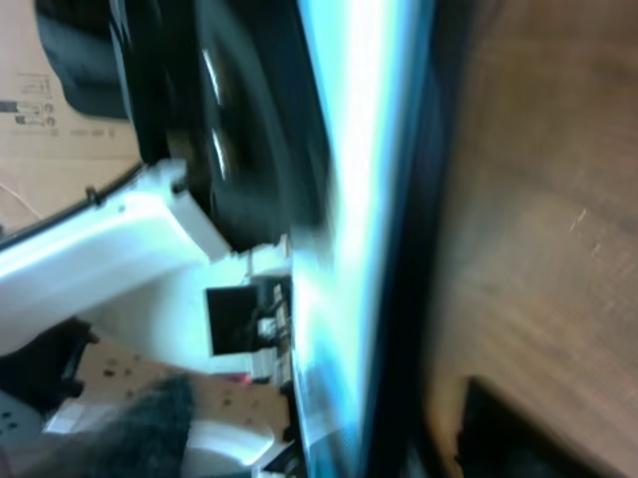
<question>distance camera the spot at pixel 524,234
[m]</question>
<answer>about 0.268 m</answer>
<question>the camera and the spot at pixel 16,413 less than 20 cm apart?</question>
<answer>no</answer>
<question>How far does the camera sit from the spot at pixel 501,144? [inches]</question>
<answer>about 11.3 in</answer>
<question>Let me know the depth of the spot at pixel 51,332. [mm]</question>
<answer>about 331 mm</answer>
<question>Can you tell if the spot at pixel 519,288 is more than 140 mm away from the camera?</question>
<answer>yes</answer>
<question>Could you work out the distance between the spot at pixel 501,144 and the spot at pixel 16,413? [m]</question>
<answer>about 0.379 m</answer>
